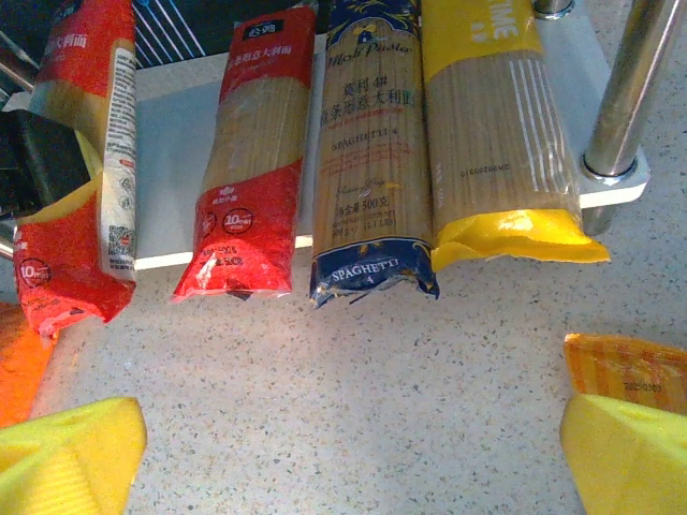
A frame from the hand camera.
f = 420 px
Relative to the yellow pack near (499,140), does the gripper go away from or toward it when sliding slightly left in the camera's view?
away from
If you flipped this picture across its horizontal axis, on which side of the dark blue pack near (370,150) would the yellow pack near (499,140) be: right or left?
right
